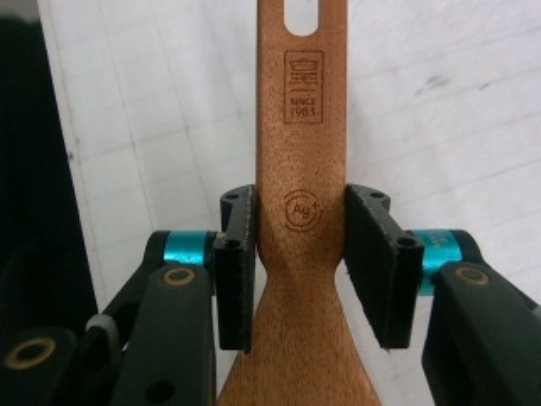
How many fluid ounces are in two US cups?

Two US cups hold 16 US fluid ounces.

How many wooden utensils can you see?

I can see one wooden utensil.

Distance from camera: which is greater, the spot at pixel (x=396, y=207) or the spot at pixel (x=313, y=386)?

spot at pixel (x=396, y=207)

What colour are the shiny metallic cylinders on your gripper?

They are a bright turquoise blue.

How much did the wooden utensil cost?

I can't tell from the photo.

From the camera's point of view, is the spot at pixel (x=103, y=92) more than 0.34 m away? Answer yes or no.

No

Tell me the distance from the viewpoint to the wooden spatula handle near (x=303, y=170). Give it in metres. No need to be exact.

0.09

